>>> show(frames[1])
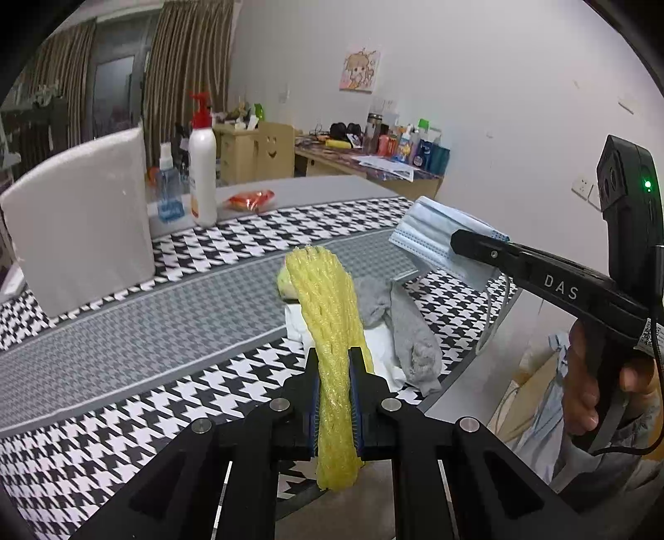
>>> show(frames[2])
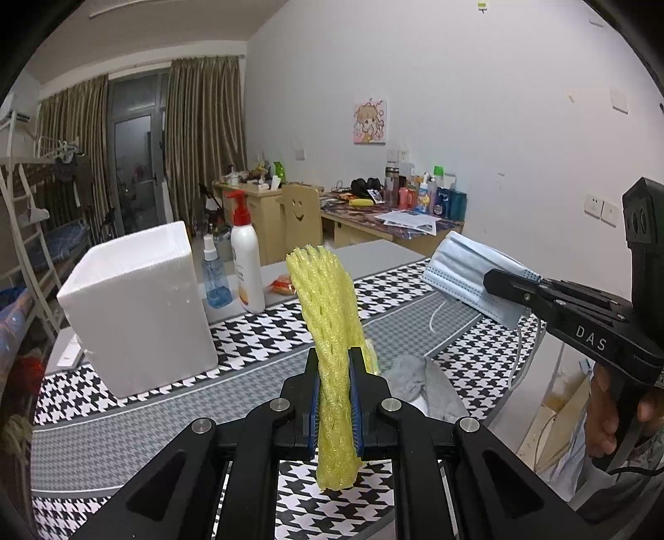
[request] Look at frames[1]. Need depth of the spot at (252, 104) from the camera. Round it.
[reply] I'd estimate 220 cm.
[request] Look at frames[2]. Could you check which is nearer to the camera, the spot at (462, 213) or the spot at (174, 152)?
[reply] The spot at (462, 213) is in front.
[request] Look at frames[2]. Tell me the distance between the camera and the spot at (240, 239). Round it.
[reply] Around 36 cm.
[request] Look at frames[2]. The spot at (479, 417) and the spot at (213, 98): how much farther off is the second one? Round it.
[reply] Depth difference is 236 cm.
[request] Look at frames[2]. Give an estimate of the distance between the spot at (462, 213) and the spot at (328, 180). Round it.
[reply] Somewhere around 118 cm.
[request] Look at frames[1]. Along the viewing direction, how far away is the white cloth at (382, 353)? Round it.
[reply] 22 cm from the camera.
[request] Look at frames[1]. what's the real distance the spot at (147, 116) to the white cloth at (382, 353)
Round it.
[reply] ~385 cm
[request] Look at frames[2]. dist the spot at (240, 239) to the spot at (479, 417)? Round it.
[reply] My estimate is 40 cm.
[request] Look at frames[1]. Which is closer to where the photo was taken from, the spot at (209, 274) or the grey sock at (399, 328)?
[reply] The grey sock at (399, 328) is nearer the lens.
